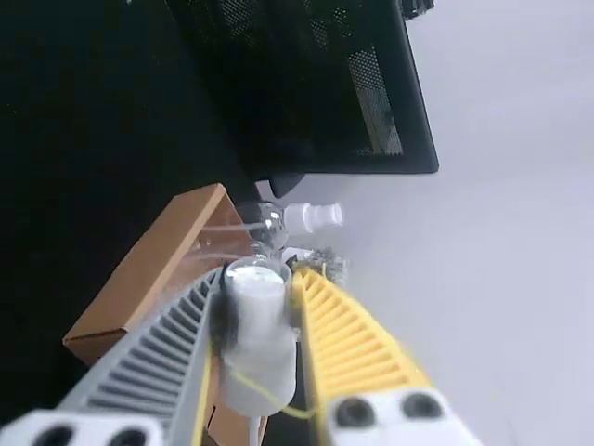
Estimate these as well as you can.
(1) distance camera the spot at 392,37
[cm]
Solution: 47.6 cm
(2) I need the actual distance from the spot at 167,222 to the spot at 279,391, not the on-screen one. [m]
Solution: 0.210 m
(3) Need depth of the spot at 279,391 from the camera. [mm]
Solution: 134 mm
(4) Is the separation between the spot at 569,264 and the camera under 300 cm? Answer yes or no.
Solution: Yes
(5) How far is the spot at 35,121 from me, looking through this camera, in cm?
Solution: 25.4 cm
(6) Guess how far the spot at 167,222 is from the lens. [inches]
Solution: 12.5 in
